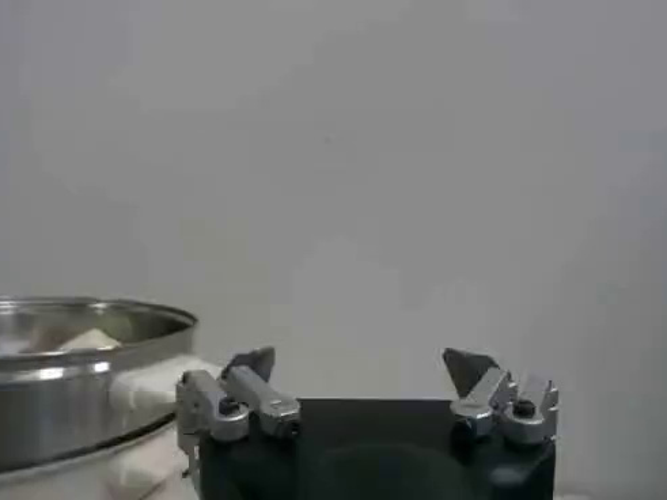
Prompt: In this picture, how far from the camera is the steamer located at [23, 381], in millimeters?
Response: About 266 mm

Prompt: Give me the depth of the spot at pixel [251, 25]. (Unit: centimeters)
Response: About 57.2 cm

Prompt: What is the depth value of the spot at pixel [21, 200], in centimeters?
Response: About 64.8 cm

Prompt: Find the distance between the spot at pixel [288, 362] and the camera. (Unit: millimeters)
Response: About 628 mm

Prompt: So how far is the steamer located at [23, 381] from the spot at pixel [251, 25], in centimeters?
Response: About 48.0 cm

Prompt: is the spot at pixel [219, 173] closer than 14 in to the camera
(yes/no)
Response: No

